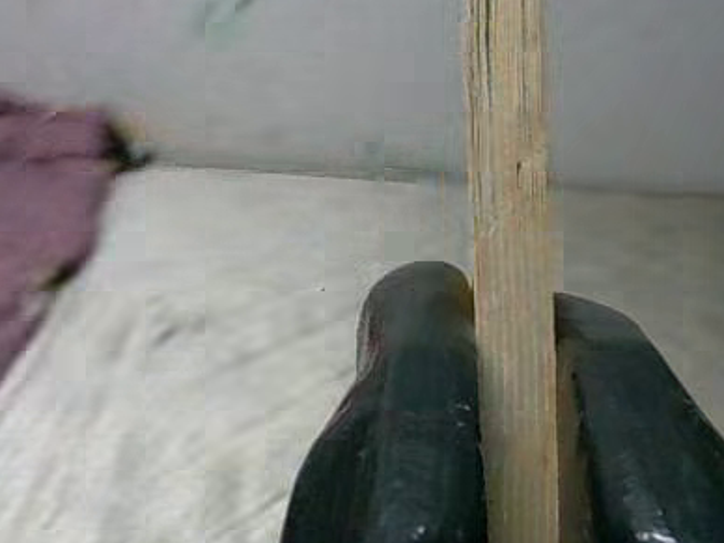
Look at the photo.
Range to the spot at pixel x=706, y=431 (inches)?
Its depth is about 2.5 in.
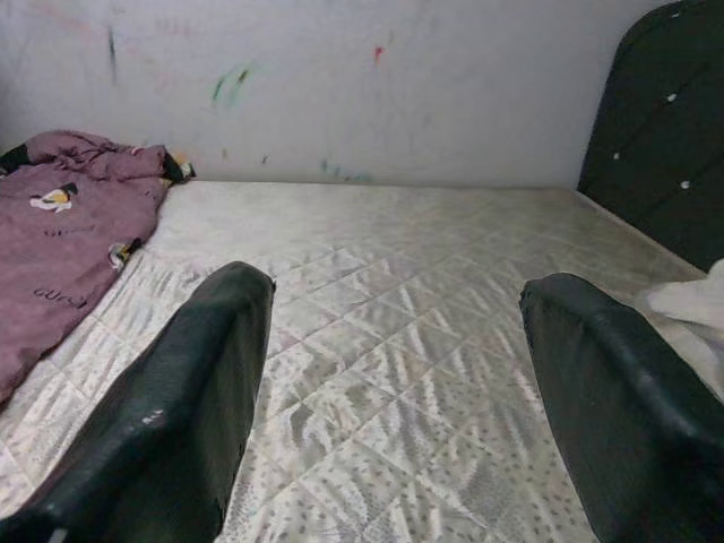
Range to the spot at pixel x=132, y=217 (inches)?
Its depth is about 42.1 in.
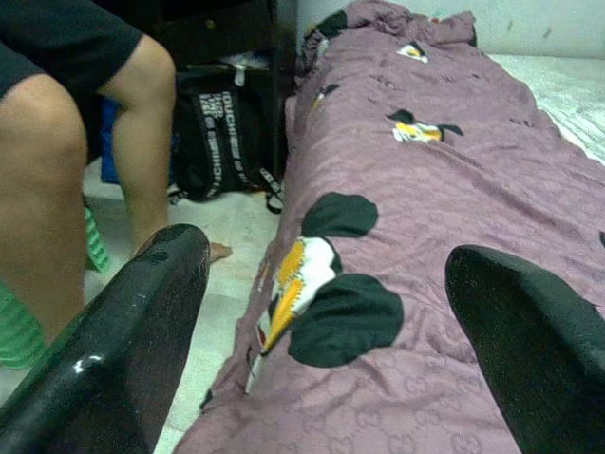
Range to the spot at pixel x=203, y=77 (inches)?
Its depth is about 40.6 in.
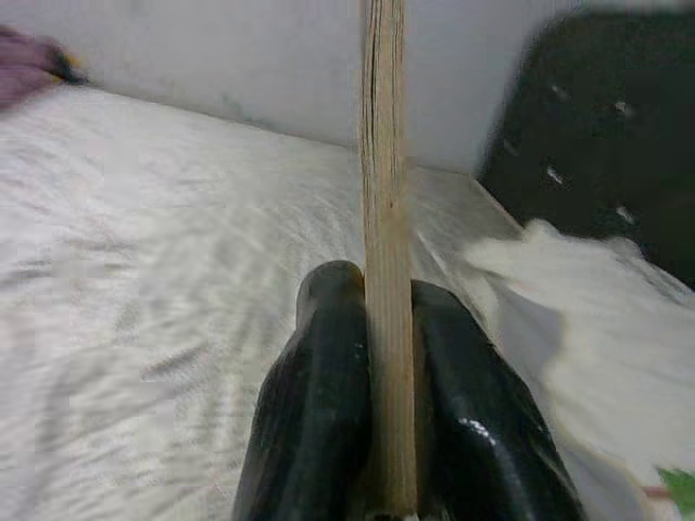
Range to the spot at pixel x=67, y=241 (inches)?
Its depth is about 24.4 in.
